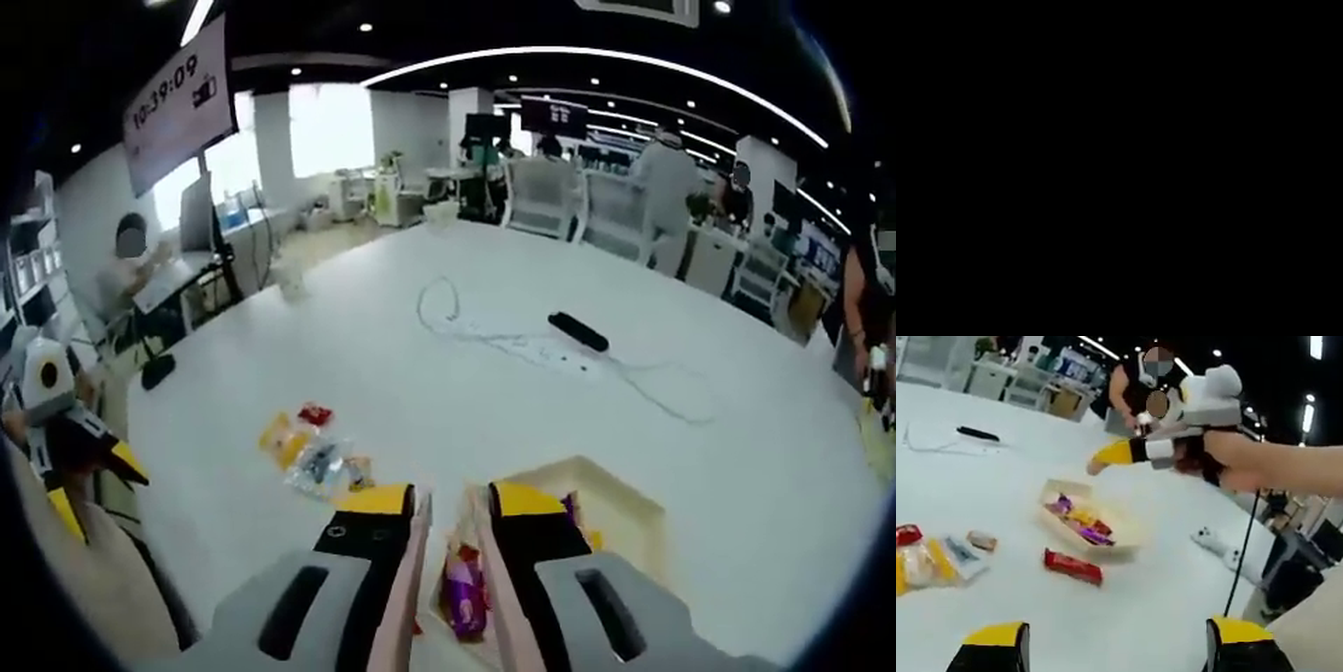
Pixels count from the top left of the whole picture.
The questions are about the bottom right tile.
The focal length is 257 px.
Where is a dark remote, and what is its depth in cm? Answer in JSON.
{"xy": [977, 432], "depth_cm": 56.0}
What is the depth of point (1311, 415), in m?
3.19
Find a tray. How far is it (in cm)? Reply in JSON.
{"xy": [1128, 536], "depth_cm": 49.2}
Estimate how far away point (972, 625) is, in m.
0.20
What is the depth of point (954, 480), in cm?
37.7
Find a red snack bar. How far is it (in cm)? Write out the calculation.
Position in the image: (1072, 563)
Endpoints: (1043, 558), (1103, 577)
Apparent size = sqrt((1103 - 1043)^2 + (577 - 558)^2) = 63 px
Physical size: about 8.7 cm
Depth = focal length * physical size / apparent size = 257 * 8.7 / 63 = 35.5 cm
